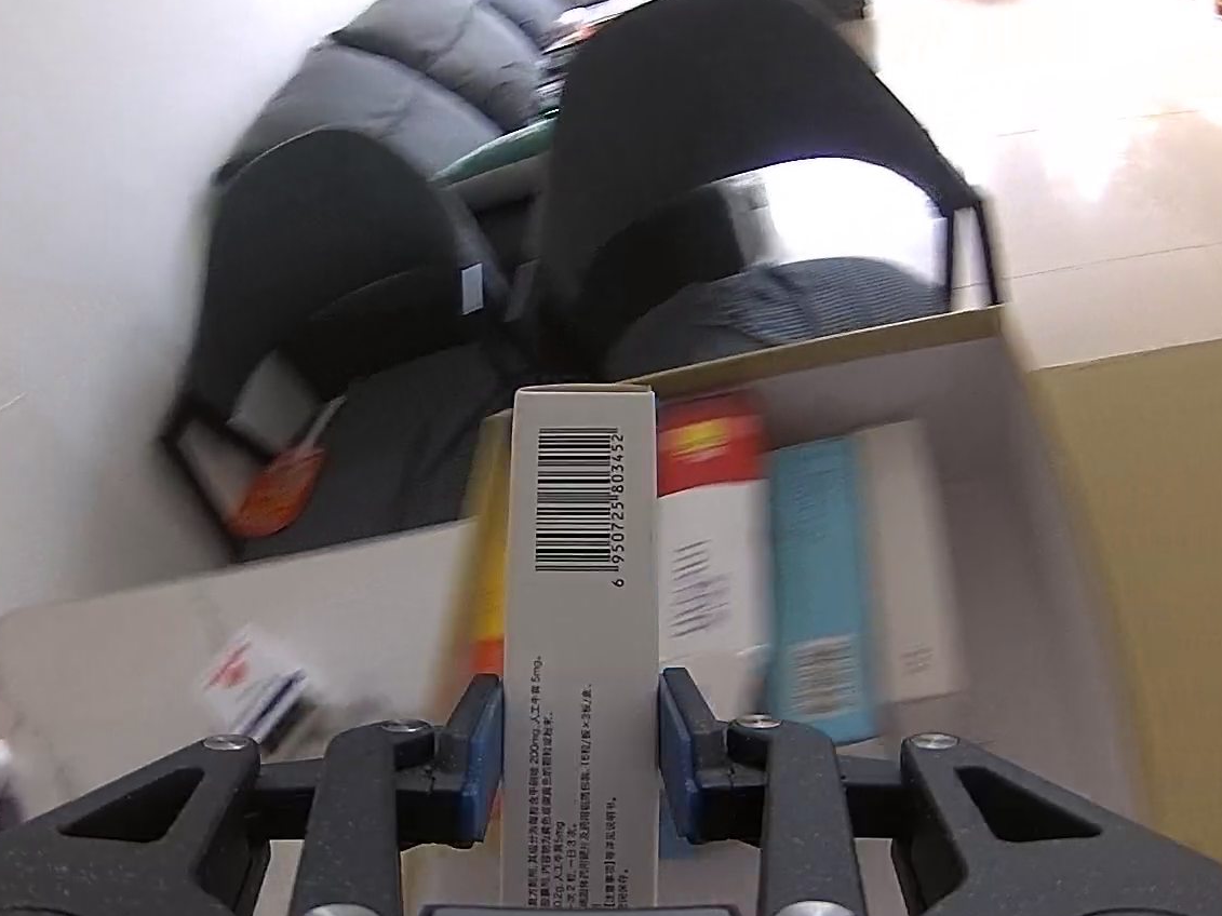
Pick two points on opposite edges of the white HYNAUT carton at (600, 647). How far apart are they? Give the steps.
Physical size ≈ 2.5 cm
Edge pixels: (504, 646), (657, 648)
Size in the image = √((657 - 504)² + (648 - 646)²) = 153 px
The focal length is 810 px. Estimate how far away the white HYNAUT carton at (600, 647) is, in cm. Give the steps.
Depth = focal length · physical size / size in the image = 810 · 2.5 / 153 = 13.2 cm
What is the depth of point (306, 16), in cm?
152.4
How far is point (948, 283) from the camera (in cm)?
88.8
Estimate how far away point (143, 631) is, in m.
0.584
